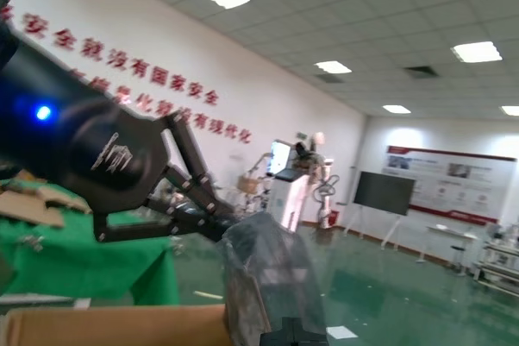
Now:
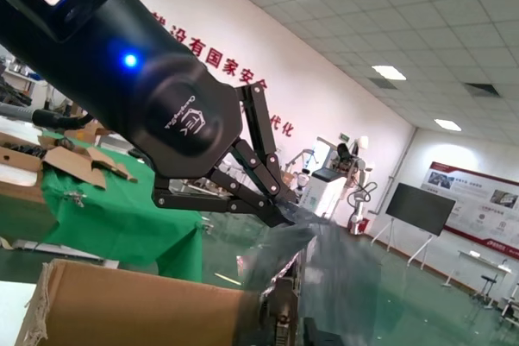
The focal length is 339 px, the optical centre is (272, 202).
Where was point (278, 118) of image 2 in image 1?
[234, 127]
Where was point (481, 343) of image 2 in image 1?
[461, 310]
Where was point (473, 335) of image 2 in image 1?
[453, 303]
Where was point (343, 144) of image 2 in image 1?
[300, 143]
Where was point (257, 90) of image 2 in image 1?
[178, 118]
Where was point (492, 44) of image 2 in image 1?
[422, 29]
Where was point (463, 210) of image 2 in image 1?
[424, 188]
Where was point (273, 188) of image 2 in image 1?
[211, 205]
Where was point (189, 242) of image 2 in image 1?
[159, 266]
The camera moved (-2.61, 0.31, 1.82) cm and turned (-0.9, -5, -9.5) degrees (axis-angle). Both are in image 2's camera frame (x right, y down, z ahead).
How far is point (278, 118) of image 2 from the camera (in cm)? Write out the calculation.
Match in image 1: (234, 127)
Lens distortion: small
With the camera's turn undone = (234, 127) rotated by (0.9, 5, 9.5) degrees = (277, 119)
Shift in x = 277 − 278 = -1 px, too small to triangulate
Depth ≈ 664.6 cm
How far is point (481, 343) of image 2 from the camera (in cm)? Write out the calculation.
Match in image 1: (461, 310)
Lens distortion: small
With the camera's turn undone = (461, 310) rotated by (0.9, 5, 9.5) degrees = (479, 343)
Shift in x = 479 − 481 = -2 px, too small to triangulate
Depth ≈ 396.3 cm
